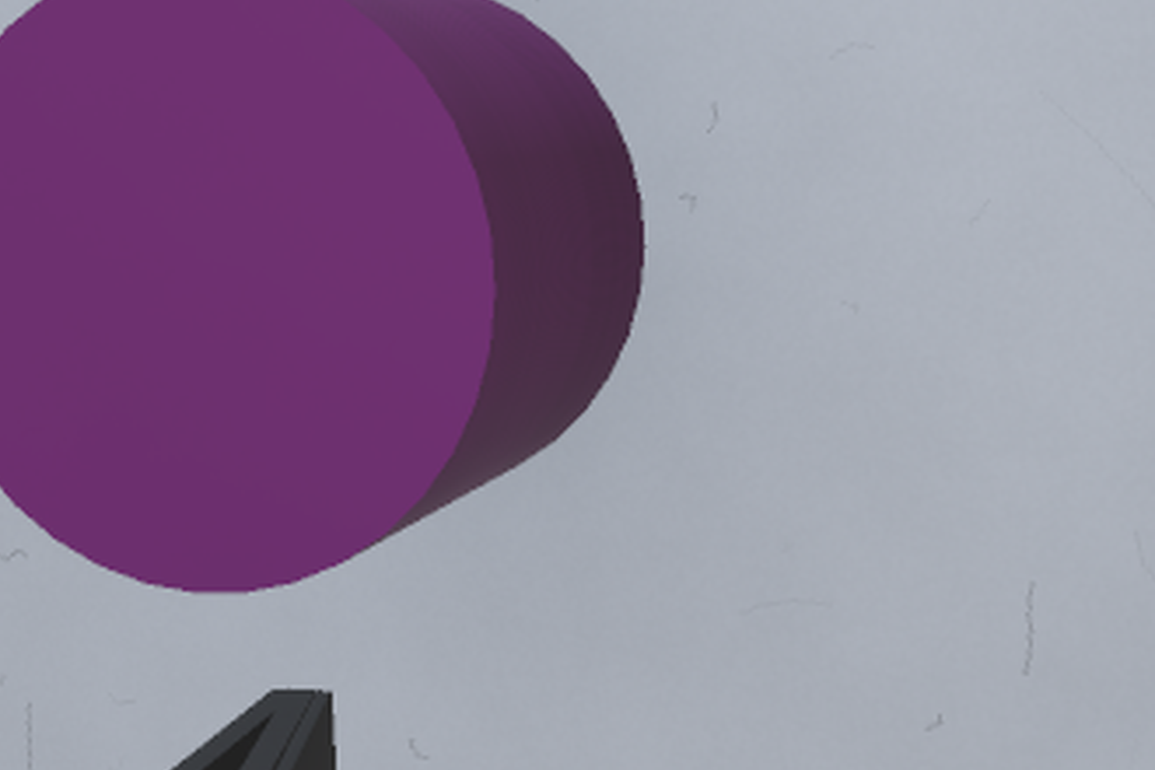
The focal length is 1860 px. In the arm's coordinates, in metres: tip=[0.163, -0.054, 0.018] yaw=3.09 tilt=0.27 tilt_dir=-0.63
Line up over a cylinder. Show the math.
Cylinder: at (267, 260)
Going straight down, the gripper lands at: (857, 622)
Error right in the image ≈ -0.044 m
Error up in the image ≈ 0.040 m
Image right, in the arm's axes = (cos(yaw), sin(yaw)) = (cos(3.09), sin(3.09)) = (-0.999, 0.052)
Image up, in the arm's axes = (-sin(yaw), cos(yaw)) = (-0.052, -0.999)
Move = error right · image right + error up · image up = -0.044 · (-0.999, 0.052) + 0.040 · (-0.052, -0.999) = (0.042, -0.042) m
Goal = tip + move = (0.163, -0.054) + (0.042, -0.042) = (0.205, -0.096) m
Distance to move = √(0.042² + (-0.042)²) = 0.059 m
Already lined up (within 0.02 m)? 0.059 ≥ 0.02, so no
